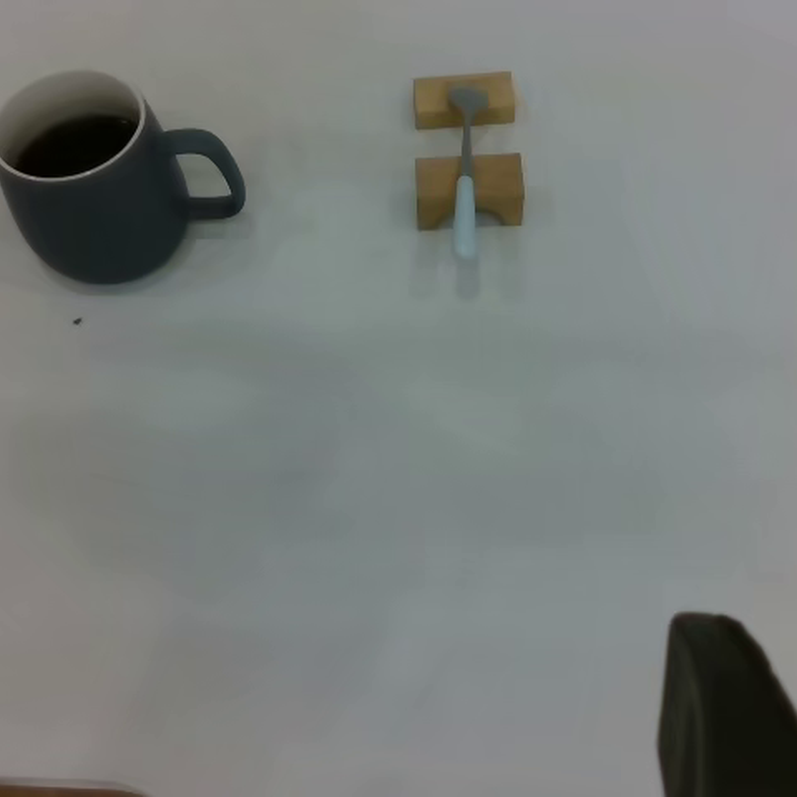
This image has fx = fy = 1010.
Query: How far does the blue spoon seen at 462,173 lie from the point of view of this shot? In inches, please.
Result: 22.4
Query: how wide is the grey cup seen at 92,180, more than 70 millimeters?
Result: Yes.
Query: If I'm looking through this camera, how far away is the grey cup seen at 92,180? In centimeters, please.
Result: 50.6
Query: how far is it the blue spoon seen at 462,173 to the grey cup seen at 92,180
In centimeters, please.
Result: 19.9
